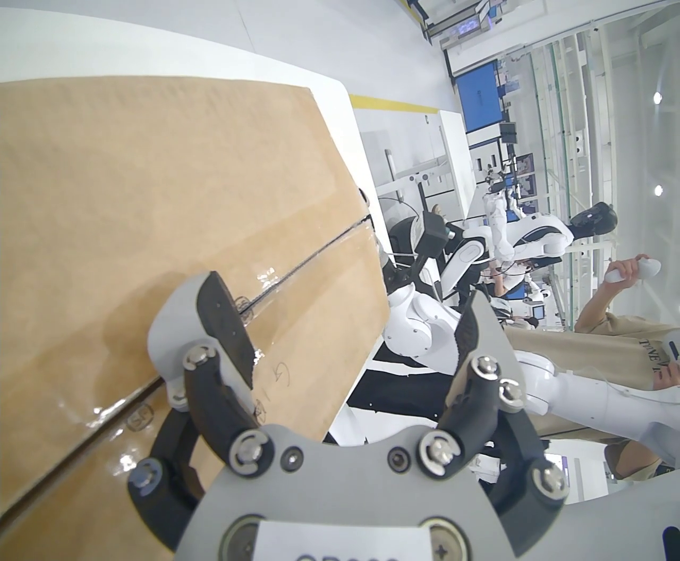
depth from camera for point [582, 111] 461.7cm.
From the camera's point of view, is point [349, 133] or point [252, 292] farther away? Point [349, 133].
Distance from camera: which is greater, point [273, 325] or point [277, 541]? Point [273, 325].
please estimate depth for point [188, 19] 87.1cm.
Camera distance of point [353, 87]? 192.4cm.
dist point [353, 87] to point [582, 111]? 573.0cm.
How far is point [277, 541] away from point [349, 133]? 65.8cm.
